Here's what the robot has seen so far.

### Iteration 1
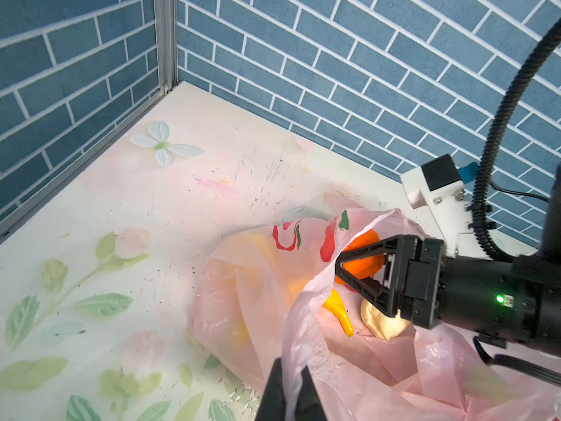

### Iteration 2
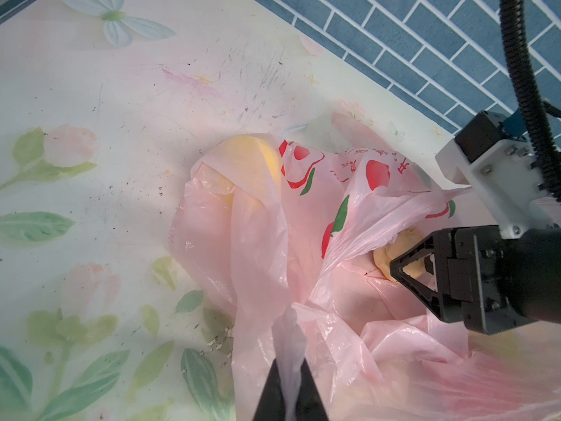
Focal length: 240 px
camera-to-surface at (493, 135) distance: 15.9 centimeters
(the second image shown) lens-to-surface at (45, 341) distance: 17.1 centimeters
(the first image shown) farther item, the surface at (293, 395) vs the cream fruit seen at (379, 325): The cream fruit seen at (379, 325)
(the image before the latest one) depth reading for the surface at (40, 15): 30.9 centimeters
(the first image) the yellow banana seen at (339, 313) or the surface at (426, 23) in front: The yellow banana seen at (339, 313)
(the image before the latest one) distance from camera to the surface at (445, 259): 18.3 centimeters
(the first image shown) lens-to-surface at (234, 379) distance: 26.0 centimeters
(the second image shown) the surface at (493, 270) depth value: 13.8 centimeters
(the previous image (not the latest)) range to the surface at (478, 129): 56.1 centimeters
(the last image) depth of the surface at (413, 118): 53.8 centimeters
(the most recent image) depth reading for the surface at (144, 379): 18.0 centimeters
